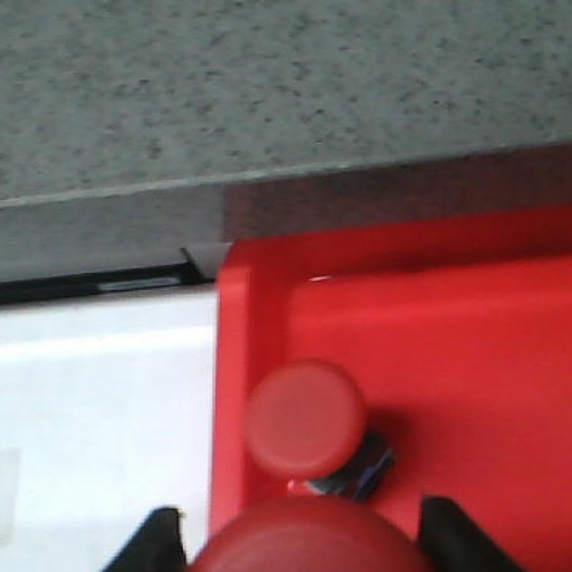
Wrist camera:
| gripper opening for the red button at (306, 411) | 0.039 m |
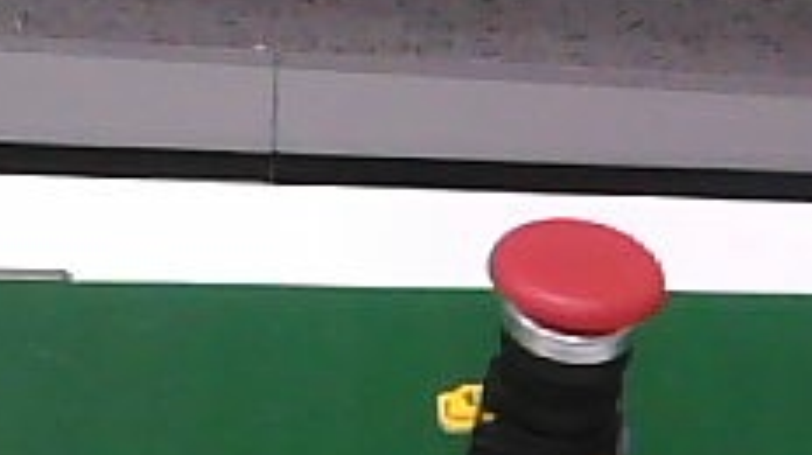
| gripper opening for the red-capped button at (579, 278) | 0.037 m |
